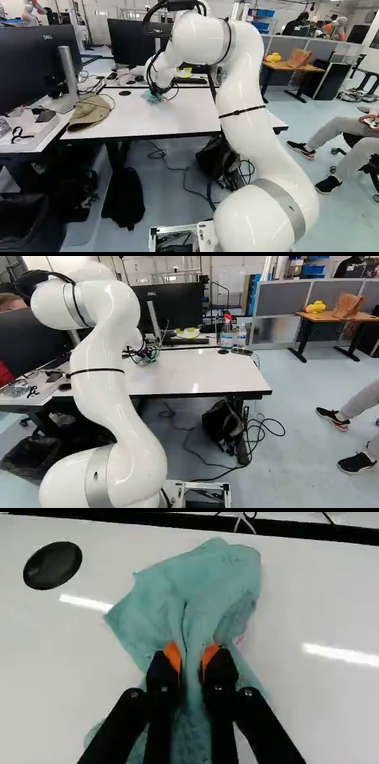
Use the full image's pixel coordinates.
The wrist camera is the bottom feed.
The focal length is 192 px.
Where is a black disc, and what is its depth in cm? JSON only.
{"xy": [52, 565], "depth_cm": 28.4}
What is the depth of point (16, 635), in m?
0.24
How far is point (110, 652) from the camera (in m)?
0.22
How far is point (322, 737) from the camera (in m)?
0.17
